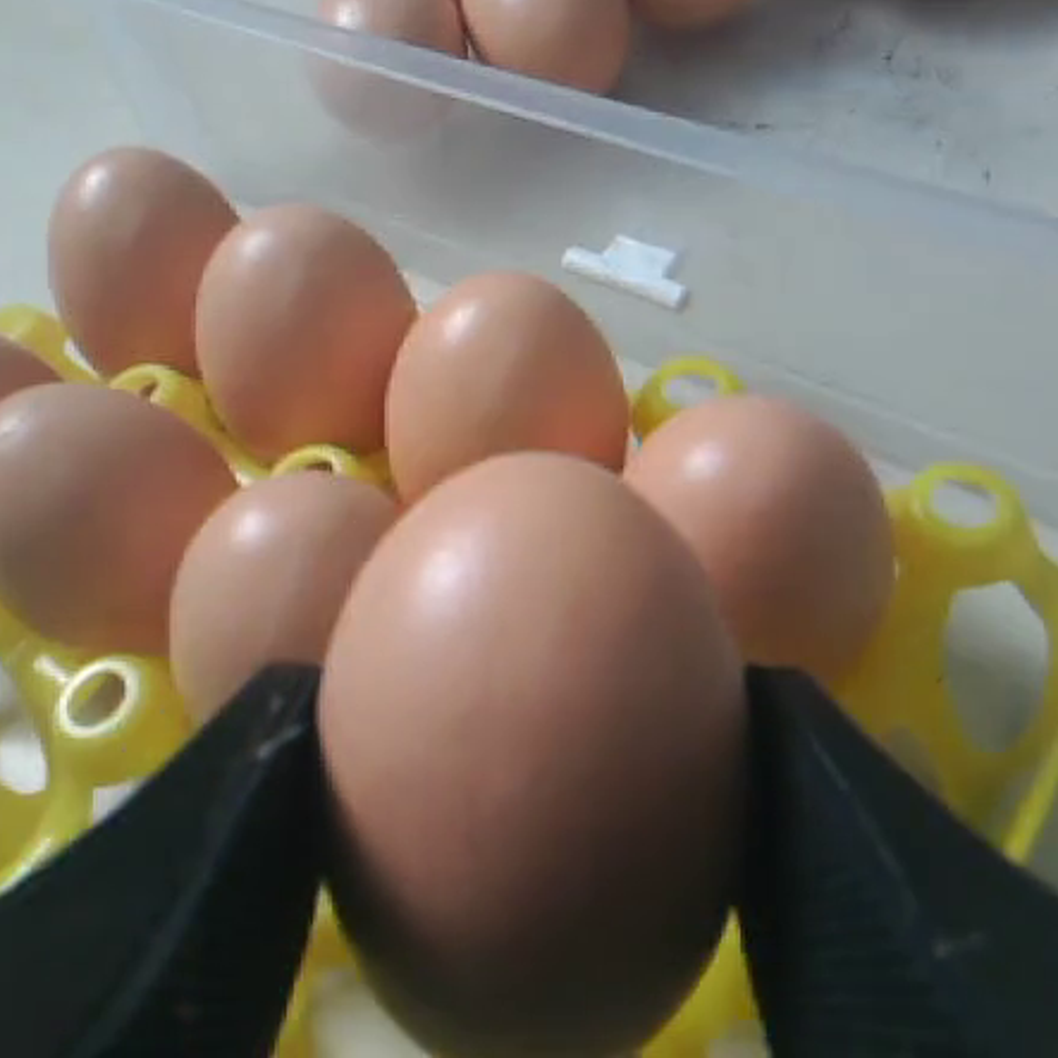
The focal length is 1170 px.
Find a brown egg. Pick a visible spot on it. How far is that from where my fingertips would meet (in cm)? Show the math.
Where the fingertips would meet: pixel (537, 747), depth: about 12.0 cm
Brown egg: pixel (533, 693), depth: about 9.9 cm
Forward = object depth - fingertip depth = 9.9 - 12.0 = -2.1 cm
Right of the fingertips: about 0.0 cm
Down from the fingertips: about -1.0 cm
Total distance = sqrt(forward^2 + right^2 + down^2) = sqrt((-2.1)^2 + 0.0^2 + (-1.0)^2) = 2.3 cm
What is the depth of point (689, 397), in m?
0.205
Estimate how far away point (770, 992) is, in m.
0.107
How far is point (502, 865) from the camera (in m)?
0.096
